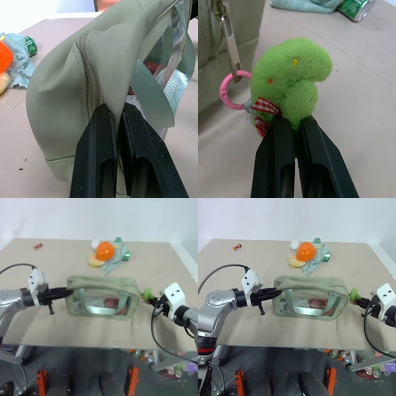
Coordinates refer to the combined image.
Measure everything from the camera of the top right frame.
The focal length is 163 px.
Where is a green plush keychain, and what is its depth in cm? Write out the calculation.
Location: (291, 79)
Edge pixels: (257, 127), (314, 43)
Size in pixels = √((314 − 257)² + (127 − 43)²) = 102 px
Real size ≈ 5.4 cm
Depth = focal length × real size / size in pixels = 163 × 5.4 / 102 = 8.6 cm
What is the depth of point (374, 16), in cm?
40.3
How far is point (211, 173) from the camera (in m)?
0.13
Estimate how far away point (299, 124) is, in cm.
8.1
